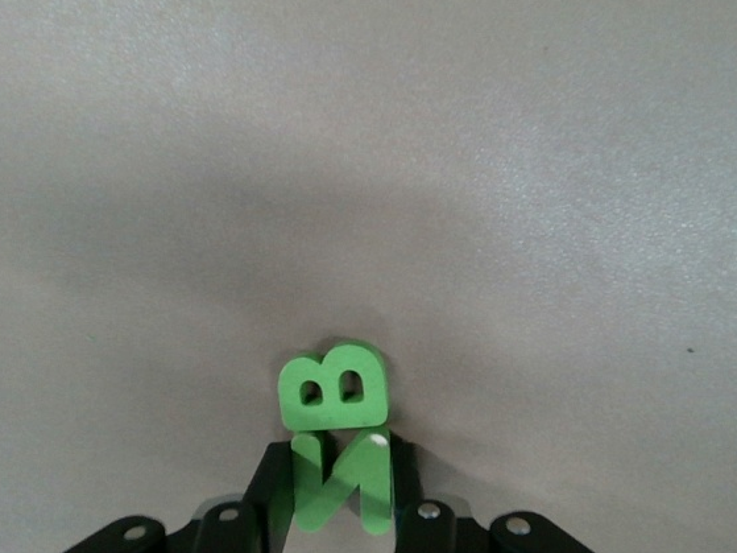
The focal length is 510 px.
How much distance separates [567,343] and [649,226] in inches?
1.58

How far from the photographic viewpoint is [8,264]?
161 mm

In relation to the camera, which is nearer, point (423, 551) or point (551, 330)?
point (423, 551)

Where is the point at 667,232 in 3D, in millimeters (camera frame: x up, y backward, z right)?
(12, -142, 84)

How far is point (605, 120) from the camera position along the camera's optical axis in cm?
14.0

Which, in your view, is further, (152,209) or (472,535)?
(152,209)

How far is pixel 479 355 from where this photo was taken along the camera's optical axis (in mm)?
150

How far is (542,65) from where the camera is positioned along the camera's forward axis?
140 mm

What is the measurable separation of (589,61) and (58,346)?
0.18 meters

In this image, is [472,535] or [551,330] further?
[551,330]

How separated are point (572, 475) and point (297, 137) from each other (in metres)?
0.13

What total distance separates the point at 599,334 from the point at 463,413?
4.6cm

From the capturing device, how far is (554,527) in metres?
0.11

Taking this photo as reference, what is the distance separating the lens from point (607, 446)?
15.0 cm

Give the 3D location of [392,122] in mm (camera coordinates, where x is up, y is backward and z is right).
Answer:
(44, -145, 7)

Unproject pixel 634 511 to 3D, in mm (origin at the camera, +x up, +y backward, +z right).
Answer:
(-71, -151, 81)

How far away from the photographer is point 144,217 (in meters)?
0.15

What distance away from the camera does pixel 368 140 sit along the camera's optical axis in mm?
147

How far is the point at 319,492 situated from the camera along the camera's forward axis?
151mm

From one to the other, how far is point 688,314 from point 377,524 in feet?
0.36

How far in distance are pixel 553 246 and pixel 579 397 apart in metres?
0.05
